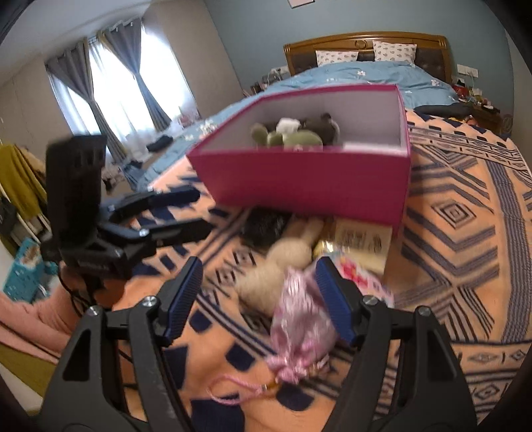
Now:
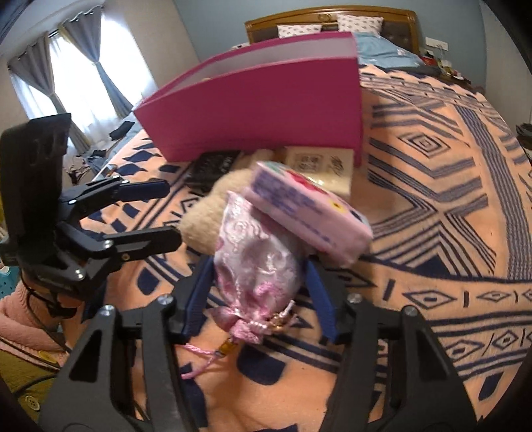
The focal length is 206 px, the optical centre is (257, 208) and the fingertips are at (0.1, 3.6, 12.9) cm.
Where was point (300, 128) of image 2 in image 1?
[350, 205]
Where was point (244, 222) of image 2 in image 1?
[300, 298]
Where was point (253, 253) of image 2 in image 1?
[304, 321]
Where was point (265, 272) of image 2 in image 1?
[311, 334]
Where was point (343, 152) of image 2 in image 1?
[384, 230]
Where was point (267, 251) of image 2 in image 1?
[315, 320]
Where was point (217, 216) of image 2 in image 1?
[275, 285]
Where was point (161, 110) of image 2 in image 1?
[214, 164]
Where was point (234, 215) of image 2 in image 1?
[293, 292]
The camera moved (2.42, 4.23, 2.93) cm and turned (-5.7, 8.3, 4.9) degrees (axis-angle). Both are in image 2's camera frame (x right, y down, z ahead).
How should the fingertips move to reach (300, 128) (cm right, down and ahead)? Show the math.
In image 1: (350, 205)
Lens distortion: too large to triangulate
Estimated depth: about 17.0 cm
Right of the camera: about 3.8 cm
Down from the camera: about -7.1 cm
Offset = (right, down, depth) - fingertips = (3.8, -7.1, 17.0) - (0.1, 3.6, 12.9) = (3.7, -10.7, 4.1) cm
Would closing now pinch that exact spot? no
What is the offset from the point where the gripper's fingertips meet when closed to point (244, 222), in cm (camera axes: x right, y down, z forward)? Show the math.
In image 1: (300, 298)
Lens distortion: too large to triangulate
Estimated depth: about 12.0 cm
Right of the camera = (x - centre x) * depth / focal length = (244 - 257) * 12.0 / 206 = -0.8 cm
Down from the camera = (y - centre y) * depth / focal length = (222 - 208) * 12.0 / 206 = 0.8 cm
Offset = (right, down, depth) - fingertips = (-0.8, 0.8, 12.0) - (0.1, 3.6, 12.9) = (-0.9, -2.8, -0.9) cm
Would closing now pinch that exact spot? no
